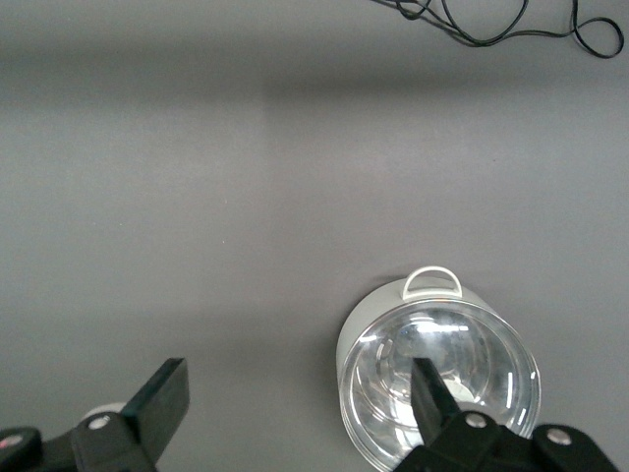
Report the depth value at the point at [594, 68]. Measure in m. Reply in plain English.
Answer: The point at [594, 68] is at a depth of 0.541 m.
Give me the depth of the point at [390, 249]. Measure in m. Reply in plain English.
Answer: In this image, the depth of the point at [390, 249] is roughly 0.579 m.
For this image, determine the depth of the point at [70, 279]. Measure in m. Reply in plain English.
Answer: Measured from the camera, the point at [70, 279] is 0.607 m away.
What's the camera's distance to the point at [205, 40] (m)? Reply in plain English.
Answer: The z-distance from the camera to the point at [205, 40] is 0.562 m.
Report the depth value at the point at [234, 21]. Measure in m. Reply in plain English.
Answer: In camera coordinates, the point at [234, 21] has a depth of 0.558 m.
For the log: distance between the point at [205, 40] and the point at [594, 68] (m)? Reply in plain English.
Answer: Taking depth into account, the point at [205, 40] and the point at [594, 68] are 0.566 m apart.
what depth is the point at [523, 87] at
Measure in m. Reply in plain English.
Answer: The distance from the camera to the point at [523, 87] is 0.548 m.
Please give distance of the point at [523, 87] from the point at [353, 25]. Measure in m. Reply in plain English.
Answer: distance from the point at [523, 87] to the point at [353, 25] is roughly 0.263 m
